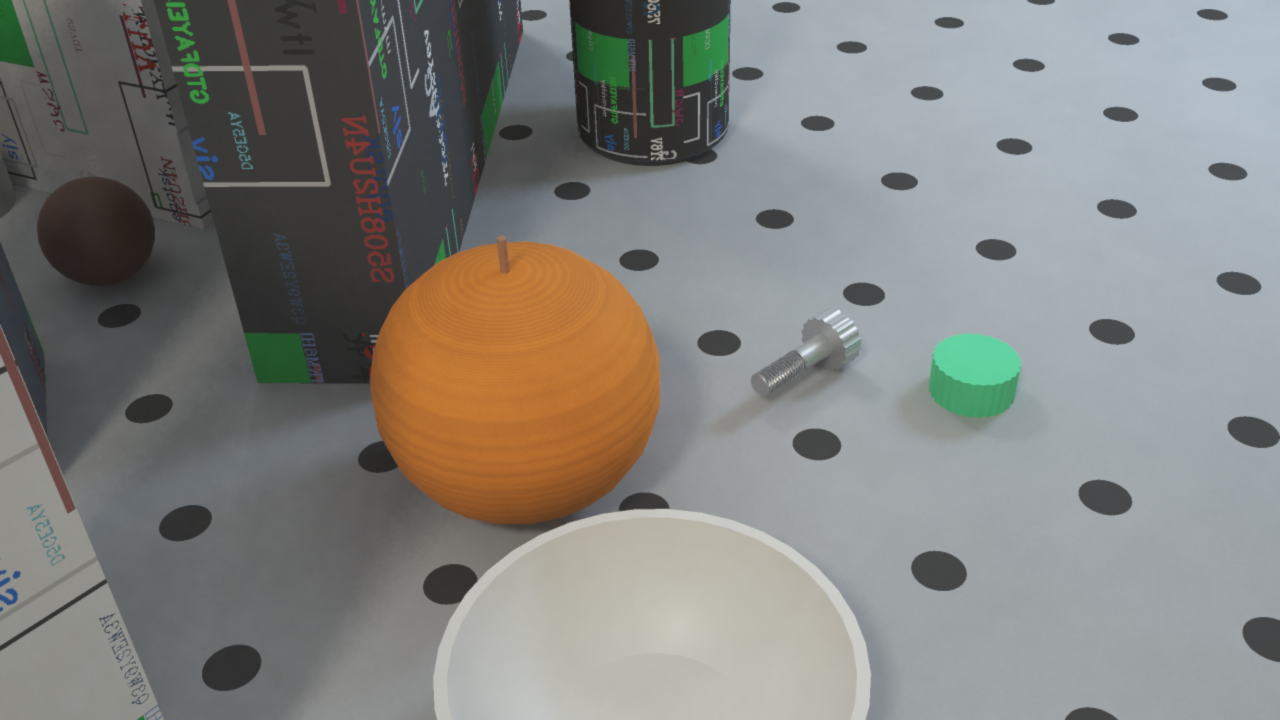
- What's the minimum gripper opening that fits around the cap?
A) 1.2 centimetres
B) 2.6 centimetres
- B
